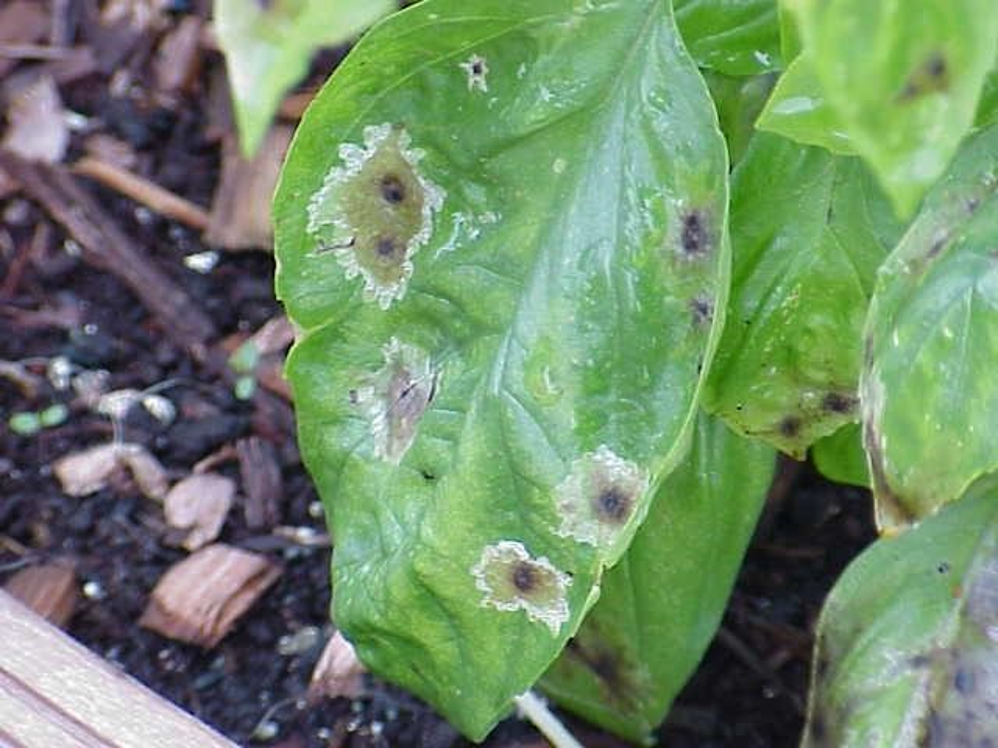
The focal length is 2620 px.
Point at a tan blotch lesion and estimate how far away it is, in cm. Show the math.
Location: (376, 211)
Edge pixels: (370, 299), (381, 125)
Apparent span = √((381 − 370)² + (299 − 125)²) = 174 px
Actual span ≈ 2.1 cm
Depth = focal length × actual span / apparent span = 2620 × 2.1 / 174 = 31.6 cm
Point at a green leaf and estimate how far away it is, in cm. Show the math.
Location: (666, 588)
Edge pixels: (594, 722), (744, 441)
Apparent span = √((744 − 594)² + (722 − 441)²) = 319 px
Actual span ≈ 4.3 cm
Depth = focal length × actual span / apparent span = 2620 × 4.3 / 319 = 35.3 cm
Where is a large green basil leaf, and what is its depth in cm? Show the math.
Location: (799, 292)
Edge pixels: (780, 448), (814, 148)
Apparent span = √((814 − 780)² + (448 − 148)²) = 302 px
Actual span ≈ 3.7 cm
Depth = focal length × actual span / apparent span = 2620 × 3.7 / 302 = 32.1 cm
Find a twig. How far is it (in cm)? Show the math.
Location: (144, 192)
Edge pixels: (78, 161), (208, 222)
Apparent span = √((208 − 78)² + (222 − 161)²) = 144 px
Actual span ≈ 2.5 cm
Depth = focal length × actual span / apparent span = 2620 × 2.5 / 144 = 45.5 cm
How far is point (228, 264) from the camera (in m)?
0.46
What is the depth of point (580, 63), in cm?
31.4
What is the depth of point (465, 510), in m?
0.32
